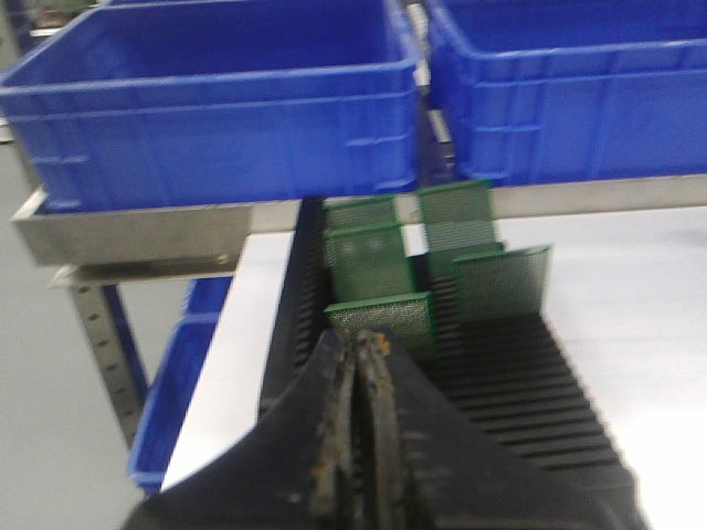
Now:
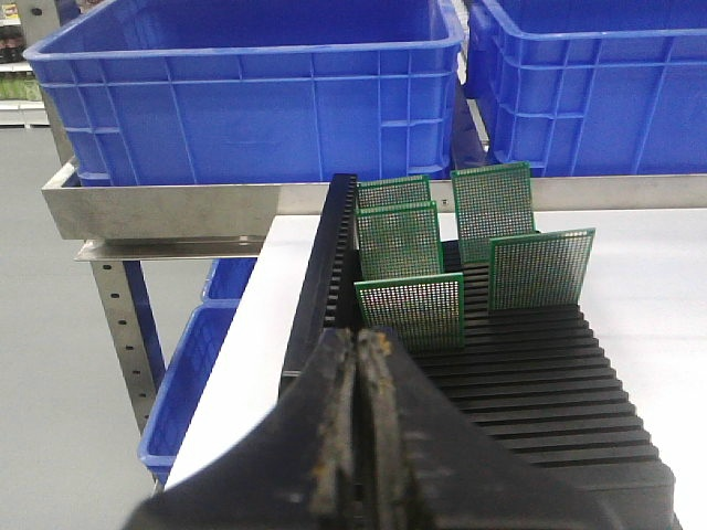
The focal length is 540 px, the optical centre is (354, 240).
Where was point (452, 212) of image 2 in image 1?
[420, 224]
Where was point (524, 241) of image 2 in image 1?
[487, 259]
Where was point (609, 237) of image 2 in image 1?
[572, 242]
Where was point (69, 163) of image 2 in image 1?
[38, 191]
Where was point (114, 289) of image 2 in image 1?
[91, 312]
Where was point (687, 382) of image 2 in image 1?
[647, 382]
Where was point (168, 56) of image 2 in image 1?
[132, 87]
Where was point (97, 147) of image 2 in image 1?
[66, 176]
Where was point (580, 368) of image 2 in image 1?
[546, 376]
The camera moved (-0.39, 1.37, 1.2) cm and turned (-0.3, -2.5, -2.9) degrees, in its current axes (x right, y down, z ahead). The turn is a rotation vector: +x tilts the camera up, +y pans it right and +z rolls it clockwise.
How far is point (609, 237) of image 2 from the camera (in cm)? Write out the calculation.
In image 1: (572, 242)
Lens distortion: small
Without the rotation = (572, 242) rotated by (0.3, 2.5, 2.9) degrees = (600, 251)
Disparity in y = 251 - 237 = 14 px
Pixels from centre = 251 - 240 = 11 px
Depth = (focal length * move down - pixels from centre * move ahead) / disparity = (540 * 1.37 - 11 * 1.2) / 14 = (739.8 - 13.2) / 14 = 726.6 / 14 = 51.9 cm
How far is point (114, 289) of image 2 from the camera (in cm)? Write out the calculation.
In image 1: (91, 312)
Lens distortion: small
Without the rotation = (91, 312) rotated by (0.3, 2.5, 2.9) degrees = (117, 295)
Disparity in y = 295 - 289 = 6 px, too small to triangulate
Depth ~ 81.9 cm
